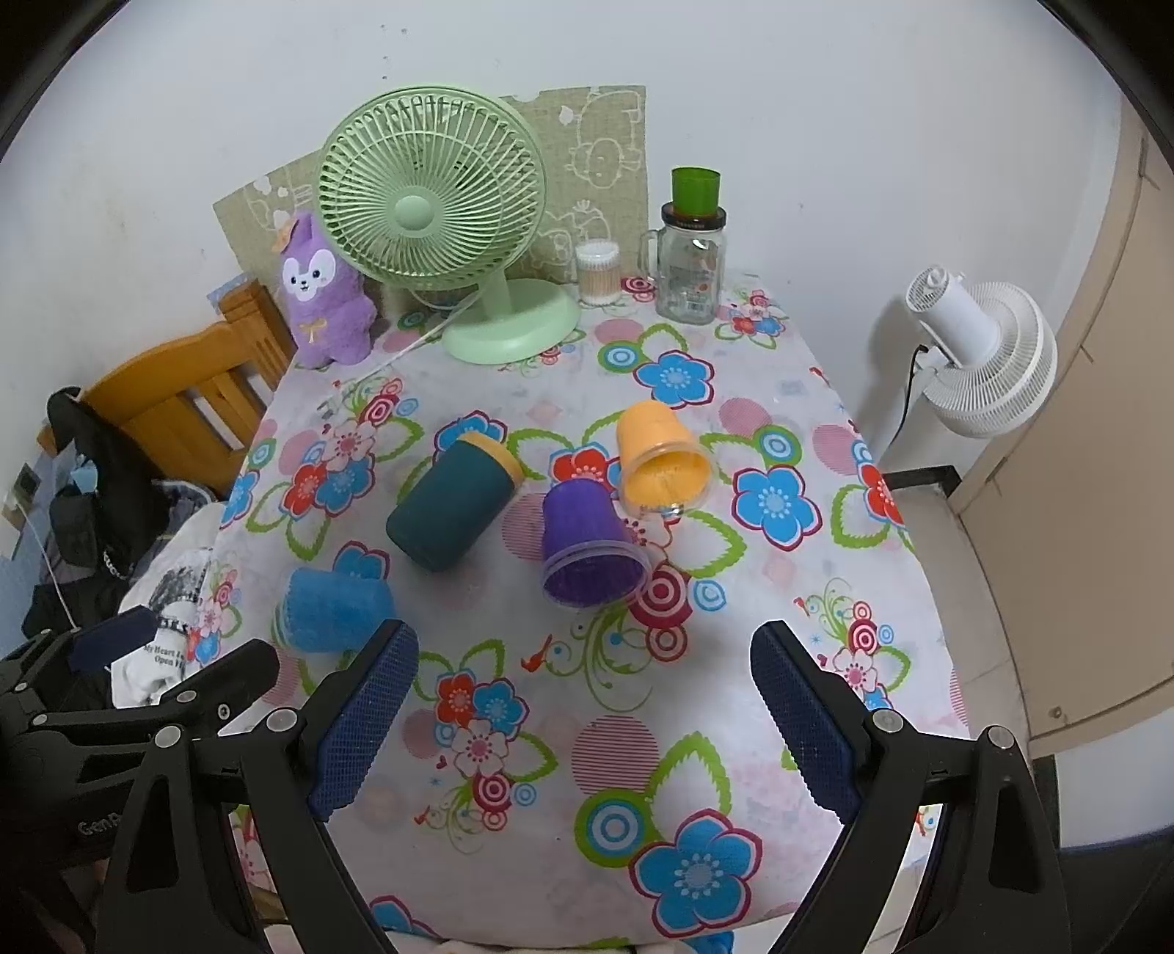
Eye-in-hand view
Q: If someone looks at this photo as it is, which side, left or right, should they search for the blue cup at 334,610?
A: left
Q: Is a small rightward camera yaw a good way to centre the blue cup at 334,610?
A: no
